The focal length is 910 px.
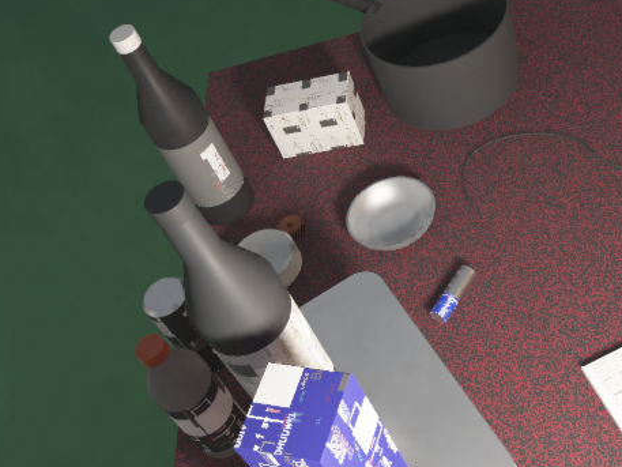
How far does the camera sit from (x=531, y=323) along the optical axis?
3.236ft

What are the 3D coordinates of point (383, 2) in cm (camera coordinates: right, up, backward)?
(9.9, 31.9, -125.6)

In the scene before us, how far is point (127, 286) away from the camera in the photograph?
2240 millimetres

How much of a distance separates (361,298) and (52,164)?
1.91 meters

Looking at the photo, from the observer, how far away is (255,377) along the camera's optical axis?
2.471 feet

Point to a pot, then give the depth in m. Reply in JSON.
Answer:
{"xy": [430, 36], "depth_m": 1.327}

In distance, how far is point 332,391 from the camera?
0.63 m

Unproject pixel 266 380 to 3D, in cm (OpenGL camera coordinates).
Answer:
(-3.1, -10.4, -65.2)

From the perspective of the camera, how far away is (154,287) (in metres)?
1.02

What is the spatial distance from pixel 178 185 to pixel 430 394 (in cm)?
32.0

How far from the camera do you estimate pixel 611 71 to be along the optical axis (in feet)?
3.87

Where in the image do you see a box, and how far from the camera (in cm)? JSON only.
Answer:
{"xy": [315, 115], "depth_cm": 121.3}

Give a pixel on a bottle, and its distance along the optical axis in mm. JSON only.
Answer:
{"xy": [185, 135], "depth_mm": 1119}

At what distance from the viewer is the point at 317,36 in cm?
261.3

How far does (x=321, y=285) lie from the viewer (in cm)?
112.0

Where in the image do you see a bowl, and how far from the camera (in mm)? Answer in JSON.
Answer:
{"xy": [391, 213], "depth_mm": 1149}
